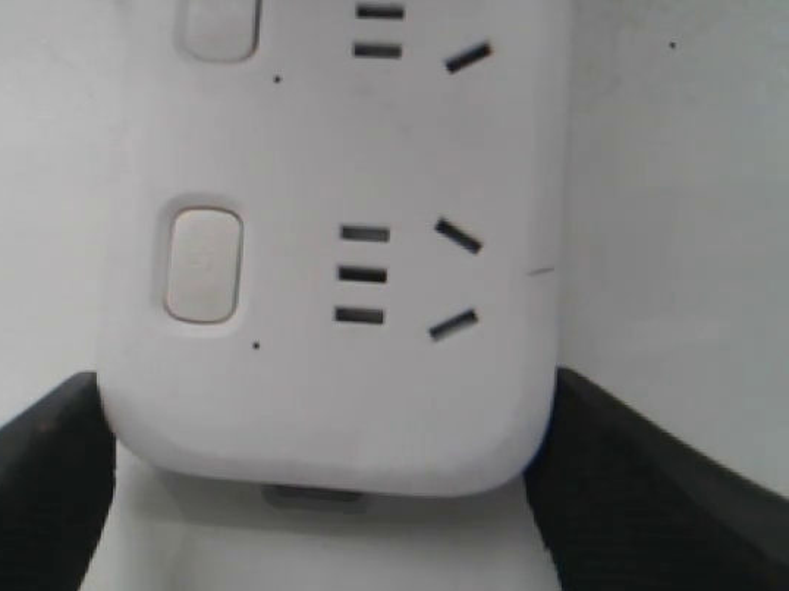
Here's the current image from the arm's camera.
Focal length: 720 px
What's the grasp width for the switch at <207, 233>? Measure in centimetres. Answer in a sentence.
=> The breadth of the switch at <207, 233> is about 1.1 centimetres.
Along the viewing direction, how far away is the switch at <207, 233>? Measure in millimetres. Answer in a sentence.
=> The estimated depth of the switch at <207, 233> from the camera is 113 millimetres.
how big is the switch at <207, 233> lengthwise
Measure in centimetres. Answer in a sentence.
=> End to end, the switch at <207, 233> spans about 1.8 centimetres.
